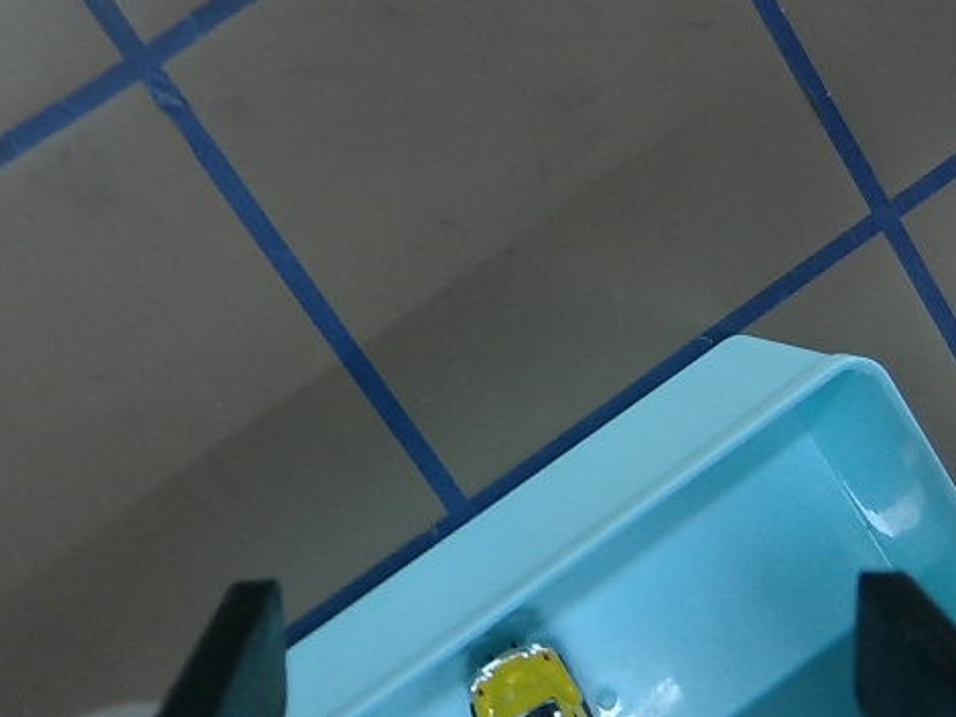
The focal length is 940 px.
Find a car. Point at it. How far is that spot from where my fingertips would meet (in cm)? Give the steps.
Where the fingertips would meet: pixel (564, 602), depth: about 16.0 cm
Car: pixel (526, 697), depth: about 40.9 cm
Ahead = object depth - fingertip depth = 40.9 - 16.0 = 24.9 cm
Right of the fingertips: about 0.0 cm
Down from the fingertips: about 13.6 cm
Straight-line distance = sqrt(ahead^2 + right^2 + down^2) = sqrt(24.9^2 + 0.0^2 + 13.6^2) = 28.4 cm
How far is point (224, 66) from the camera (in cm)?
39.2
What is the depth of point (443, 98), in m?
0.406
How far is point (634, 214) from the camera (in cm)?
42.3
